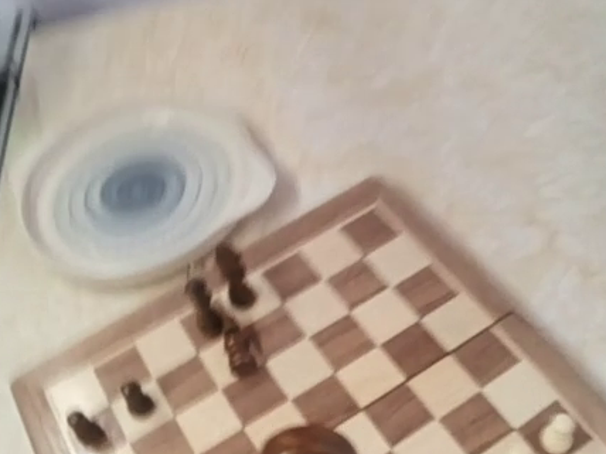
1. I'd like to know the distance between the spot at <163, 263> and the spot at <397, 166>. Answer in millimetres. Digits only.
190
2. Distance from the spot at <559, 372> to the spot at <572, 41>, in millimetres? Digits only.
346
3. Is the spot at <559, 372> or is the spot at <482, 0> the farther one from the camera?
spot at <482, 0>
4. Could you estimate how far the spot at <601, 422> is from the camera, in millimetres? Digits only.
371
